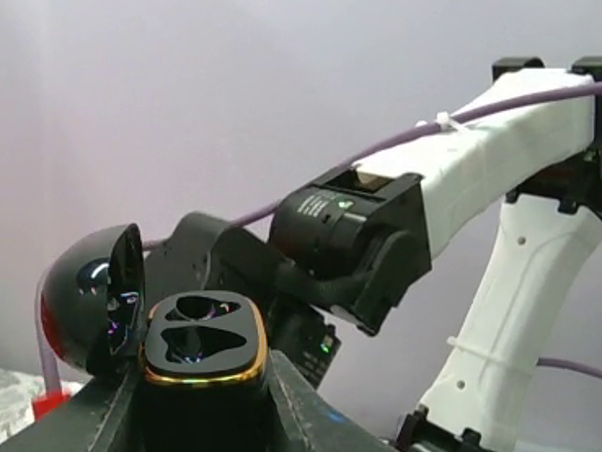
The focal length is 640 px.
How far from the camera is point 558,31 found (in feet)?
2.382

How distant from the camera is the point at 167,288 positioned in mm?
293

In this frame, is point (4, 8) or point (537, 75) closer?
point (537, 75)

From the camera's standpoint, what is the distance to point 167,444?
0.116 meters

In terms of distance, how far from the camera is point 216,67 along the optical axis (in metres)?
0.788

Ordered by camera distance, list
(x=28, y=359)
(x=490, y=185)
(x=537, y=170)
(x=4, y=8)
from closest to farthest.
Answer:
(x=490, y=185), (x=537, y=170), (x=4, y=8), (x=28, y=359)

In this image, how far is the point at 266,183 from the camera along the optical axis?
31.51 inches

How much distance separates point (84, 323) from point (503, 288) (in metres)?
0.440

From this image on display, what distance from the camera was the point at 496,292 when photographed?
507mm

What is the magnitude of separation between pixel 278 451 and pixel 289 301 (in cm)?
24.3

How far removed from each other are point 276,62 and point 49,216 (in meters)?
0.374

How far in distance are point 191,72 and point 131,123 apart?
4.04 inches

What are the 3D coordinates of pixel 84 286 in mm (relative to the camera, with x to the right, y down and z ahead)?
(-39, 11, 111)

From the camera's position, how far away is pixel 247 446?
0.391 ft

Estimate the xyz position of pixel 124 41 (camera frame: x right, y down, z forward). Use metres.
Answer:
(-0.222, -0.231, 0.802)

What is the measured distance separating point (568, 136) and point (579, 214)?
0.066 meters

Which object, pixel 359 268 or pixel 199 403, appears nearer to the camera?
pixel 199 403

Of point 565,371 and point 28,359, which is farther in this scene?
point 28,359

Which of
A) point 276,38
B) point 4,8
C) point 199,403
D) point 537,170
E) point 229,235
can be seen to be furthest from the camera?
point 4,8

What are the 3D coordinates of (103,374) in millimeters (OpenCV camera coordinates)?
(-37, 28, 114)

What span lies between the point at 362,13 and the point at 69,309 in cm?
70.0

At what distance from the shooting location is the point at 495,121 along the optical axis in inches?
16.84

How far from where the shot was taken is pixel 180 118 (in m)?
0.805
